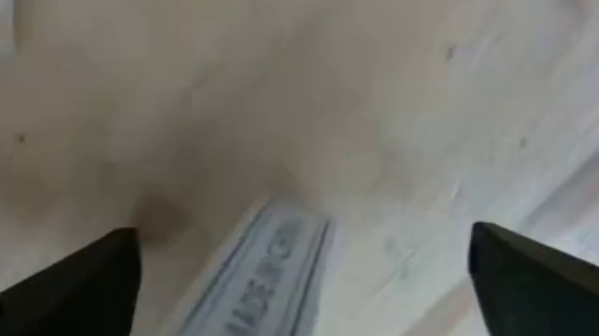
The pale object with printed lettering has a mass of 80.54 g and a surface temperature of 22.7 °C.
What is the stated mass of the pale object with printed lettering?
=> 80.54 g
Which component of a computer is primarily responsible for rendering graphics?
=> The graphics processing unit (GPU)
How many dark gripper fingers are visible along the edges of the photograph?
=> Two
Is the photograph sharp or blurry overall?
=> Blurry overall
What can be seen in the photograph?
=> Two dark gripper fingers, a pale object with printed lettering and dark stripes, and a light, marked surface are in view.
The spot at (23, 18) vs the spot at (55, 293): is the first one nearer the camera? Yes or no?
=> No
